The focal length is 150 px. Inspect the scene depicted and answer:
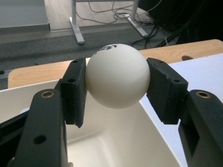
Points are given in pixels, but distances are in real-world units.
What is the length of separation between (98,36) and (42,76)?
1.456 meters

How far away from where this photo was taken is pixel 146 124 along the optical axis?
16.5 centimetres

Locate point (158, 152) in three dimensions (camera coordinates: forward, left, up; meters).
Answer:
(0.154, -0.048, -0.070)

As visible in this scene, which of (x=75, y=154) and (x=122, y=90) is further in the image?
(x=75, y=154)

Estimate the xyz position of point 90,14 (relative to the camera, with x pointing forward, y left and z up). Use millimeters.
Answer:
(2063, 294, 953)

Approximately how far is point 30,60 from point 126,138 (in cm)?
137.4

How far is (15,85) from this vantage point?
13.88 inches

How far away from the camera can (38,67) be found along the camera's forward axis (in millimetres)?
404

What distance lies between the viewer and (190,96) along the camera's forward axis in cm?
7.6

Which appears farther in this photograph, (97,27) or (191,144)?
(97,27)

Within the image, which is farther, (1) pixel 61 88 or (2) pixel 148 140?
(2) pixel 148 140

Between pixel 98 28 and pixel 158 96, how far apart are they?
191.0 centimetres

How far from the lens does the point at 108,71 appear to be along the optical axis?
97mm

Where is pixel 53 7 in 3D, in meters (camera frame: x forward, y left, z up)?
(2.042, 0.801, 1.050)

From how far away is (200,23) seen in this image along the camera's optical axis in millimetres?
1518

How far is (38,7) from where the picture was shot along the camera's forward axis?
1.471 meters

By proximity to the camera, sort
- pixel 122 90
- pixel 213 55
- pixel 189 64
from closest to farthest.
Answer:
pixel 122 90, pixel 189 64, pixel 213 55

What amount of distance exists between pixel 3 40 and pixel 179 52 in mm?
1602

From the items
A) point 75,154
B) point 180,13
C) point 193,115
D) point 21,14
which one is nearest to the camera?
point 193,115

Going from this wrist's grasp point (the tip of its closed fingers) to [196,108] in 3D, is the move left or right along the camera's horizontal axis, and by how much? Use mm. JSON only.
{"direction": "right", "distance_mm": 37}

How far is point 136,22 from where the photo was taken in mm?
2040

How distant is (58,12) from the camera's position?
1.958 metres

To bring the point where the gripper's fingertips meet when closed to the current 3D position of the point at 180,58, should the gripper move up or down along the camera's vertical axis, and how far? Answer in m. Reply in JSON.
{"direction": "up", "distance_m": 0.084}

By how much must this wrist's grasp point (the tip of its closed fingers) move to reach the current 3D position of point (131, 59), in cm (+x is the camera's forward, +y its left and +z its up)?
(-0.7, -1.2, 1.1)

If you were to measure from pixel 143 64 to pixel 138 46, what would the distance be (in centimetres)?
170.1

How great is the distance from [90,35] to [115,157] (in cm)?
164.4

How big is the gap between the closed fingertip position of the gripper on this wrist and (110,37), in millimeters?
1734
